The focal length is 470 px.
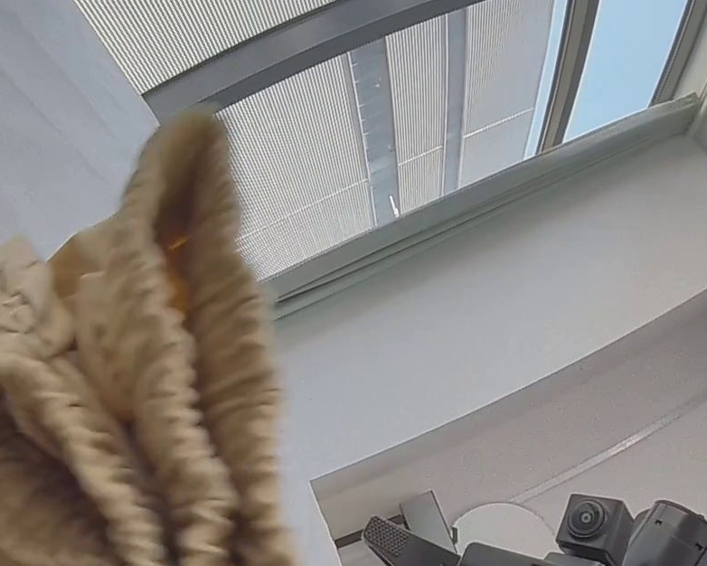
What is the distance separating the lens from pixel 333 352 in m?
2.078

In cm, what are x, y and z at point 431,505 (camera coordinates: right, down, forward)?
(41.4, 104.7, 213.8)

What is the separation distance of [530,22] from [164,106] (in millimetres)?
1385

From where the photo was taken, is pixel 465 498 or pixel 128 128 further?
pixel 465 498

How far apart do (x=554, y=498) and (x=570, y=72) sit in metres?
2.094

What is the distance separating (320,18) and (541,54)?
1053 millimetres

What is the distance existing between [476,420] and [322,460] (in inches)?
29.30

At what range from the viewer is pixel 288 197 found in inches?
71.53

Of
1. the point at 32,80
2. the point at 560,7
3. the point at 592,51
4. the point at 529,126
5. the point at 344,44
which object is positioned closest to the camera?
the point at 32,80

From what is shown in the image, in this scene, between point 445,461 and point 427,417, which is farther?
point 445,461

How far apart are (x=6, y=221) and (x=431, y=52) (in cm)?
163.1

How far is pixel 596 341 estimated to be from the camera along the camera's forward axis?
79.84 inches

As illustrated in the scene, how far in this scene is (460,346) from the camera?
2051mm

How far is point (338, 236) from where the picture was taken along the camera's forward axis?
7.126ft

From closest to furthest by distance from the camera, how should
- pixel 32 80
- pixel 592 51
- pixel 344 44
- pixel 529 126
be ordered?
1. pixel 32 80
2. pixel 344 44
3. pixel 592 51
4. pixel 529 126

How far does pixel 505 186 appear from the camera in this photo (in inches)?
84.54

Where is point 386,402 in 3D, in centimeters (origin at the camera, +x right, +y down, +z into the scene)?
(15.0, 50.1, 198.0)

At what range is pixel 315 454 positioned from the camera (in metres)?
1.900

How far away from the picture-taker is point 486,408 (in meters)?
1.994

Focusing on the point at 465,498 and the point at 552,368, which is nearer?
the point at 552,368

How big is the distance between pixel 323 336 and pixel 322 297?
0.178m

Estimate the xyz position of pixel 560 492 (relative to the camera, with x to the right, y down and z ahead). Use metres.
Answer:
(1.180, 1.087, 2.403)

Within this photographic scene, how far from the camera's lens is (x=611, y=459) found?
96.67 inches
